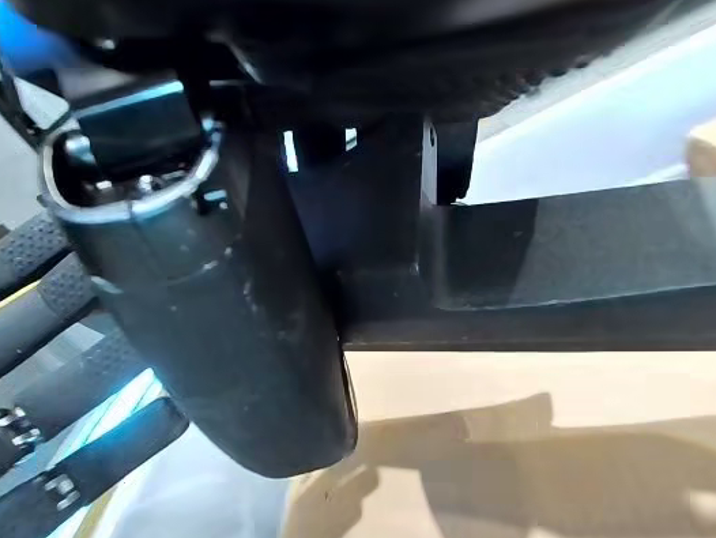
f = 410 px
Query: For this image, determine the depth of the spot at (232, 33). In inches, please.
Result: 1.8 inches
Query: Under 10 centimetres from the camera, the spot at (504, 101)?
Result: yes
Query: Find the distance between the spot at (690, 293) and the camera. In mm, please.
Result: 71 millimetres
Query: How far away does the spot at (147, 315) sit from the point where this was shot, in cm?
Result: 5.8 centimetres
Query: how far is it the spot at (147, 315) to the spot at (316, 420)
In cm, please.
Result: 3.7 centimetres
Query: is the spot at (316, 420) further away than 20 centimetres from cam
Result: no
